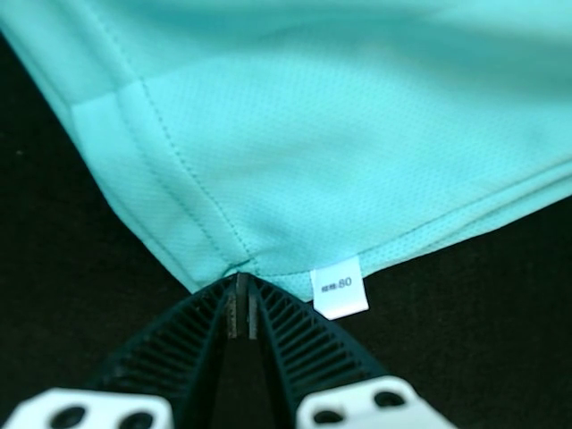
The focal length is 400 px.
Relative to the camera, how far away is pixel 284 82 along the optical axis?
118mm

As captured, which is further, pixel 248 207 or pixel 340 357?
pixel 248 207

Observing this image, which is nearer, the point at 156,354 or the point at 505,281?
the point at 156,354

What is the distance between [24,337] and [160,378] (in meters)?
0.09

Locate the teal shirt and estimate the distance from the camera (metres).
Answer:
[340, 152], 0.126 metres

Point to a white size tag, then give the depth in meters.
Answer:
(339,288), 0.133 meters

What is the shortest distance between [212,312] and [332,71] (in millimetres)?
77

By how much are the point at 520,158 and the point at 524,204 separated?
1.8cm

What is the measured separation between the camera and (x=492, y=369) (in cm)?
17.1

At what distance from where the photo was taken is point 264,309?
4.27 inches

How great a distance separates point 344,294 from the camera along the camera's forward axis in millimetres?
133

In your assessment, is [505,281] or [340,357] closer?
[340,357]

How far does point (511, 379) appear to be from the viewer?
0.565 ft

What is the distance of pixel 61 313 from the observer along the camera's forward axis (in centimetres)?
14.3

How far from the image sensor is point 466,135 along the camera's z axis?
5.19 inches

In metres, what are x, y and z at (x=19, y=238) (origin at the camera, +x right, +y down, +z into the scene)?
(-0.089, 0.007, 0.134)

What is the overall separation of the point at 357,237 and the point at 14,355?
5.20 inches

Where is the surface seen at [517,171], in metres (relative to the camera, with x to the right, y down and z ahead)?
(0.075, -0.015, 0.132)

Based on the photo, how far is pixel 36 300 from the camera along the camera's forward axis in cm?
14.1
